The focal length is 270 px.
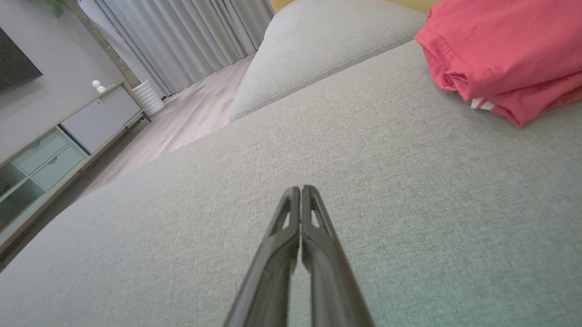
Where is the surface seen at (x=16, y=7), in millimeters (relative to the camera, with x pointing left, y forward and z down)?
(2484, 2346, -1413)

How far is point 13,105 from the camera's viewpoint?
81.47 inches

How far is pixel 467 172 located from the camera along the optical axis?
0.557 ft

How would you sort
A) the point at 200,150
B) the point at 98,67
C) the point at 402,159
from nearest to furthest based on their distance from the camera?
the point at 402,159, the point at 200,150, the point at 98,67

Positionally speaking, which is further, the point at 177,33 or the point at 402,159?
the point at 177,33

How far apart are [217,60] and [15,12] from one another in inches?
79.09

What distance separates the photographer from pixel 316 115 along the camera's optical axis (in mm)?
318

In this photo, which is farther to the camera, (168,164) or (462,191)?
(168,164)

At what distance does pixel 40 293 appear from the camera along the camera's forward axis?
303 mm

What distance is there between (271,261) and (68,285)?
0.344 m

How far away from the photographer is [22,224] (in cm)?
160.0

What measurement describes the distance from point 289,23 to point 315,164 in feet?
3.853

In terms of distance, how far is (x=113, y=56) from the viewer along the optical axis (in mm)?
3027

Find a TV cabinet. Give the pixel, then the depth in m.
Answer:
(33, 168), 1.786 m

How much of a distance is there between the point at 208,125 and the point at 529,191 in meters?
1.933

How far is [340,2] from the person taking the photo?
1.080 meters

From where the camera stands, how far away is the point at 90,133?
227.0cm

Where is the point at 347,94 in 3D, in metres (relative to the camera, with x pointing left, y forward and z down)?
(-0.070, 0.326, -0.084)
